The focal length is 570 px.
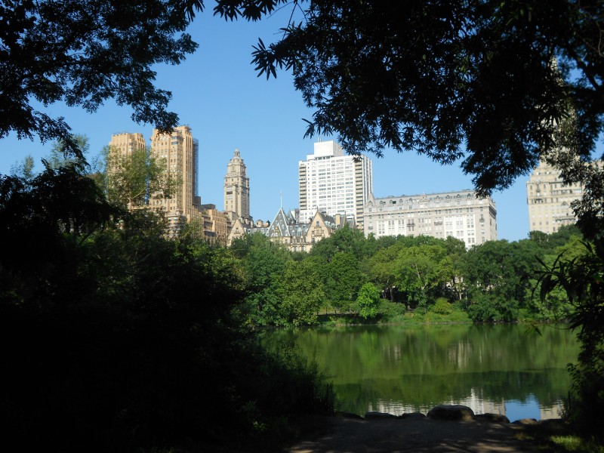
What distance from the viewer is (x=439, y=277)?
55.6 meters

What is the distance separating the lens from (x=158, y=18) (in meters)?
8.44

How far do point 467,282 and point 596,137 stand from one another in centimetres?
4667

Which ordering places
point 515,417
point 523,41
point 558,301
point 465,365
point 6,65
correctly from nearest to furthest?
point 523,41, point 6,65, point 515,417, point 465,365, point 558,301

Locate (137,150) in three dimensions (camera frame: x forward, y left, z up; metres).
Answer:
(24.58, 7.06, 3.26)

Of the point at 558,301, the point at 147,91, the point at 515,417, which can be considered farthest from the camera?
the point at 558,301

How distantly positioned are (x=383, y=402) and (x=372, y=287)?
37.5 m

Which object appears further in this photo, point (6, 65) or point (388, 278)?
point (388, 278)

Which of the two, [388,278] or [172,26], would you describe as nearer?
[172,26]

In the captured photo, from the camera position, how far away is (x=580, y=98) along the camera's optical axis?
5.81 meters

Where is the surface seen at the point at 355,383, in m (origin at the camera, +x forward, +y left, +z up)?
(19.12, -1.78, -5.24)

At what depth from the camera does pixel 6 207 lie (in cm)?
715

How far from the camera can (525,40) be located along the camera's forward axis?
564 cm

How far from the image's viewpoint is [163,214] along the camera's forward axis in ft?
82.1

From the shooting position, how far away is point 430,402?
50.9 ft

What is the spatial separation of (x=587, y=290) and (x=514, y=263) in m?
45.3

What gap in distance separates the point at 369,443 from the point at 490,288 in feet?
151

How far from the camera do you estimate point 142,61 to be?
879cm

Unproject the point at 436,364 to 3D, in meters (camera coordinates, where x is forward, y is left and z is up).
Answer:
(23.70, -5.56, -5.71)

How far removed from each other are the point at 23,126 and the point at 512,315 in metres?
45.0

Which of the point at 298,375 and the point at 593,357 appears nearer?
the point at 593,357

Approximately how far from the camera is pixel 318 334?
41844mm

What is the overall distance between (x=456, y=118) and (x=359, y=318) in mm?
49410
